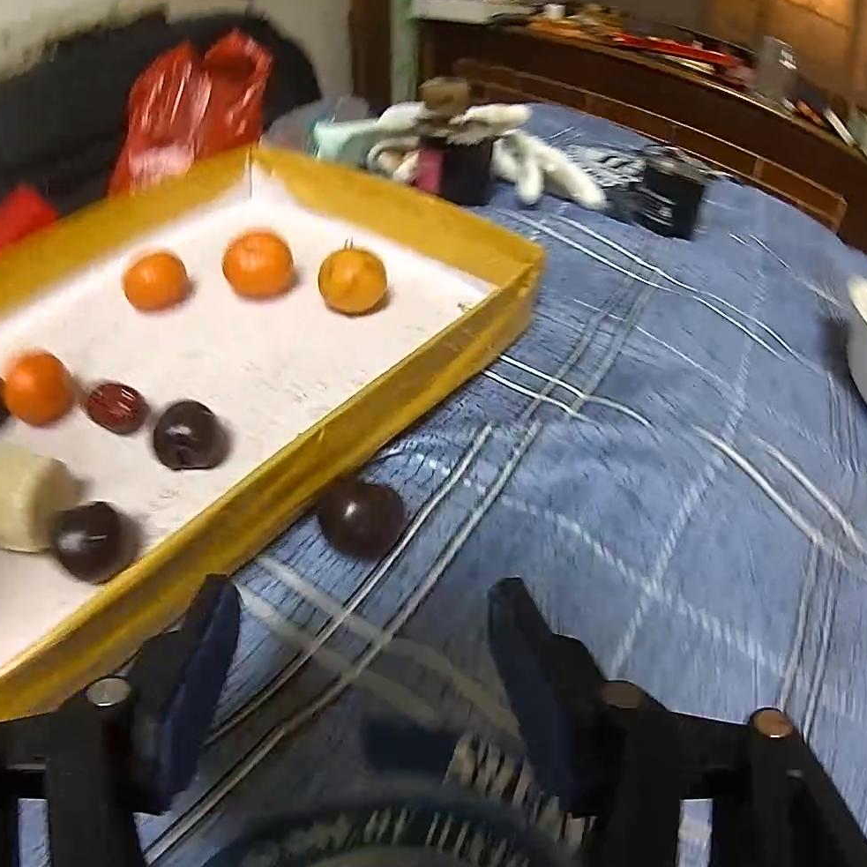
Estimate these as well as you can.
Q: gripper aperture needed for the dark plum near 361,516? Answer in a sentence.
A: My estimate is 2.9 cm.
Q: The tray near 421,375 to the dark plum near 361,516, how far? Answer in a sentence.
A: It's about 5.9 cm.
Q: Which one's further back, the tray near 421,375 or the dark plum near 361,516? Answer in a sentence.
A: The tray is farther.
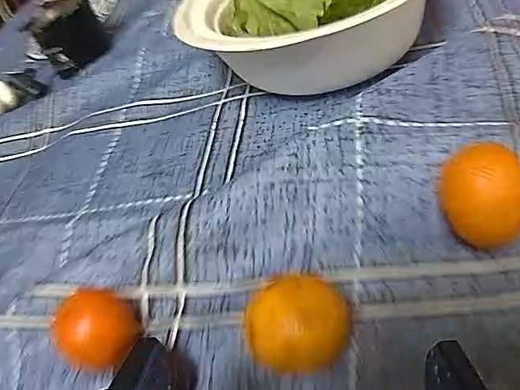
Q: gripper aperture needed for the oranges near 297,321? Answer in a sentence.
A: My estimate is 3.5 cm.
